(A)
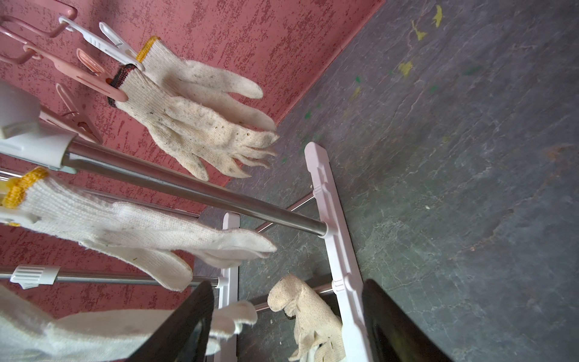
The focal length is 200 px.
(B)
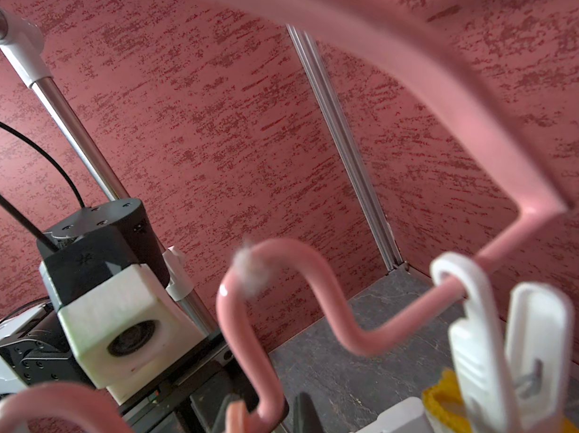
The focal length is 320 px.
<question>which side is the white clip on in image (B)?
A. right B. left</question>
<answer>A. right</answer>
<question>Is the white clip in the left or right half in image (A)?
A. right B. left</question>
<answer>B. left</answer>
